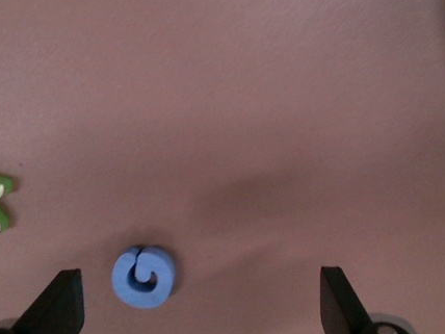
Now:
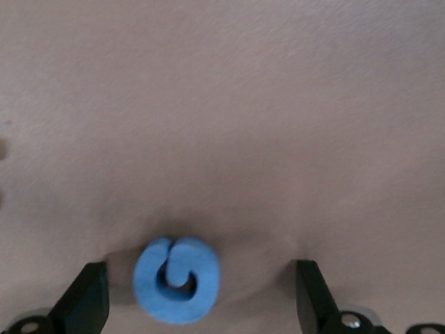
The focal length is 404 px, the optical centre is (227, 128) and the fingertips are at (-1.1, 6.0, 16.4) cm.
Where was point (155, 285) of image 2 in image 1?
[127, 281]
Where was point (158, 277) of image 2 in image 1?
[129, 275]
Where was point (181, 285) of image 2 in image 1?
[146, 281]
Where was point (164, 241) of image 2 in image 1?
[134, 250]
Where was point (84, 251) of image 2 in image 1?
[77, 256]
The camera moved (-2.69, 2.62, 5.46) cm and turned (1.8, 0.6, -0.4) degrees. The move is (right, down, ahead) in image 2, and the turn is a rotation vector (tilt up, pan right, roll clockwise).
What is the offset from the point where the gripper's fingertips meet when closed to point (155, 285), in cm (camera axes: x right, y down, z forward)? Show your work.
Match in image 1: (127, 281)
Lens distortion: small
Without the rotation = (127, 281) rotated by (-1.8, -0.6, 0.4) degrees = (120, 295)
Parallax in x = 120 - 155 = -35 px
Pixels from centre = 120 - 227 = -107 px
Depth = (focal length · move right - pixels from centre · move ahead) / parallax = (404 · (-2.69) - (-107) · 5.46) / (-35) = (-1086.76 - (-584.22)) / (-35) = -502.54 / (-35) = 14.4 cm
Right of the camera = (x - centre x) · depth / focal length = (155 - 227) · 14.4 / 404 = -2.6 cm
Down from the camera = (y - centre y) · depth / focal length = (285 - 128) · 14.4 / 404 = 5.6 cm
From the fingertips = (right, down, depth) - fingertips = (-2.6, 5.6, 14.4) - (-1.1, 6.0, 16.4) = (-1.5, -0.4, -2.0) cm
Between the fingers? yes
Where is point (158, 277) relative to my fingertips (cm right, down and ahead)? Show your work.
Match in image 1: (129, 275)
Lens distortion: small
Without the rotation = (129, 275) rotated by (-1.8, -0.6, 0.4) degrees = (122, 289)
Parallax in x = 122 - 158 = -36 px
Pixels from centre = 122 - 227 = -105 px
Depth = (focal length · move right - pixels from centre · move ahead) / parallax = (404 · (-2.69) - (-105) · 5.46) / (-36) = (-1086.76 - (-573.3)) / (-36) = -513.46 / (-36) = 14.3 cm
Right of the camera = (x - centre x) · depth / focal length = (158 - 227) · 14.3 / 404 = -2.4 cm
Down from the camera = (y - centre y) · depth / focal length = (277 - 128) · 14.3 / 404 = 5.3 cm
From the fingertips = (right, down, depth) - fingertips = (-2.4, 5.3, 14.3) - (-1.1, 6.0, 16.4) = (-1.3, -0.7, -2.1) cm
Between the fingers? yes
